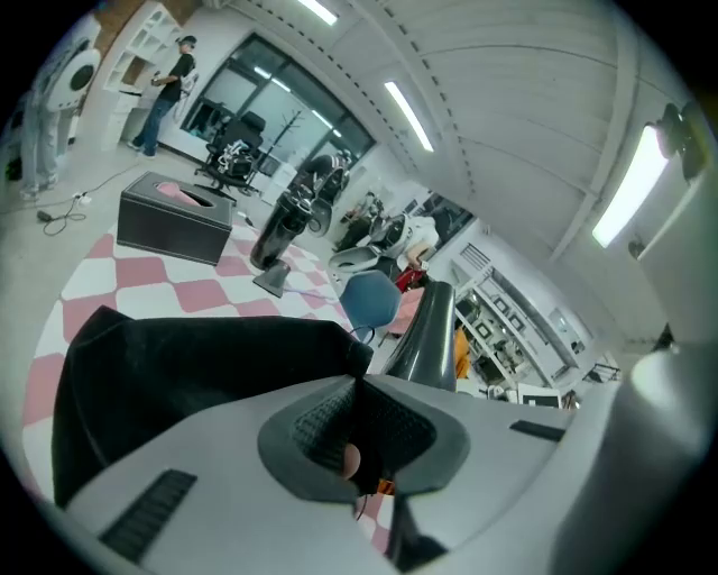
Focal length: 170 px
Prompt: How far away does pixel 230,301 sit from the point where this was shot? Roughly is fine.
Response: 27 centimeters, roughly.

Prompt: Guess how far pixel 241,235 is from the lens. Roughly is fine.
Response: The camera is 41 centimeters from pixel 241,235.

Prompt: Can you tell if pixel 315,277 is closer to the camera than pixel 423,160?
Response: Yep.

